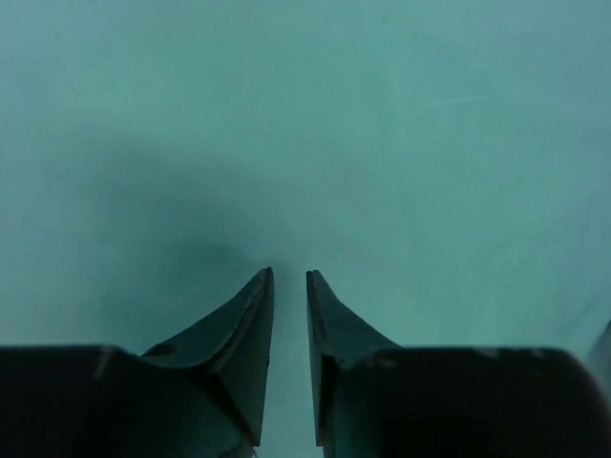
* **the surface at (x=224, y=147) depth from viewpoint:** 15.7 cm
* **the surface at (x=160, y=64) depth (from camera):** 14.2 cm
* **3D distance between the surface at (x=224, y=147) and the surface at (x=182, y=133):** 1.8 cm
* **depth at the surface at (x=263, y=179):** 16.5 cm
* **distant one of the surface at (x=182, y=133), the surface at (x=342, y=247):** the surface at (x=342, y=247)
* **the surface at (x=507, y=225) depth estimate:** 23.7 cm
